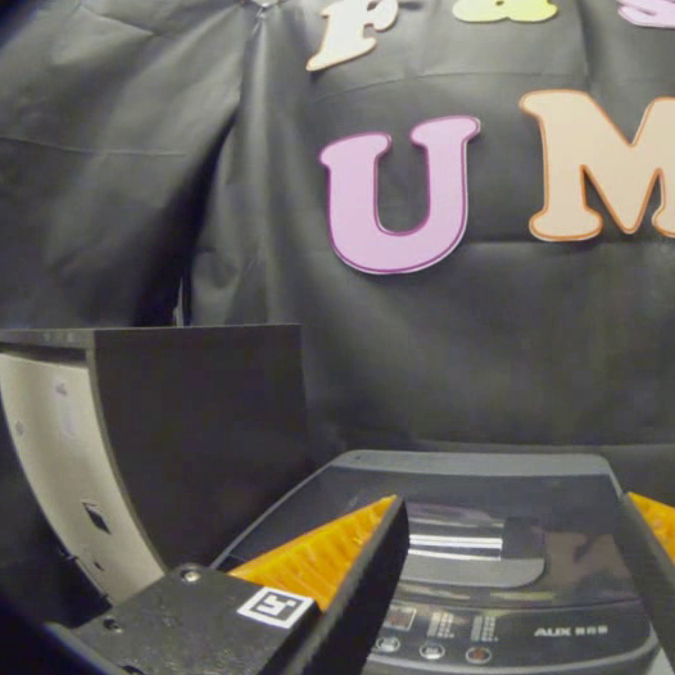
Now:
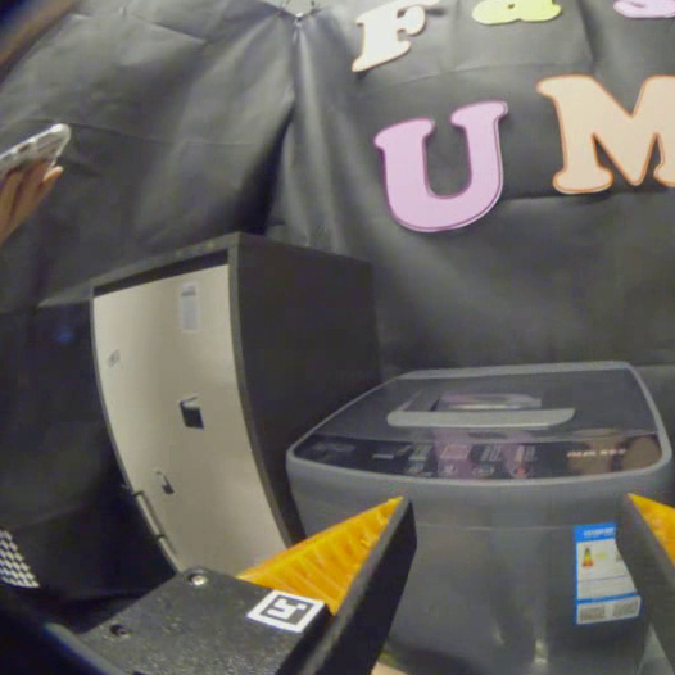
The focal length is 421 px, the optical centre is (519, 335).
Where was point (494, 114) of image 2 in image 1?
[463, 133]
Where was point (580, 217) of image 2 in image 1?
[559, 269]
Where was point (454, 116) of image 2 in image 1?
[416, 132]
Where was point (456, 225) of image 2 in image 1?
[408, 269]
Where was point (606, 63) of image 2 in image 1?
[604, 78]
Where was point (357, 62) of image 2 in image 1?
[313, 59]
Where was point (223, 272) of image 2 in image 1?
[85, 376]
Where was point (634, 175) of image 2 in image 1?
[628, 220]
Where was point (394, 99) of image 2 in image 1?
[350, 106]
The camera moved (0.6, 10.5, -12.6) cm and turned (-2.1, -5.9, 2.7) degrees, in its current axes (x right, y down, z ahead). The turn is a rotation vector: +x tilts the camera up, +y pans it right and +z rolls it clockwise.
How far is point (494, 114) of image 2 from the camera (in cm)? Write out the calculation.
Match in image 1: (463, 133)
Lens distortion: too large to triangulate
Estimated depth ~ 73.8 cm
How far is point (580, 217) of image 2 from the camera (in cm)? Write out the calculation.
Match in image 1: (559, 269)
Lens distortion: too large to triangulate
Estimated depth ~ 74.1 cm
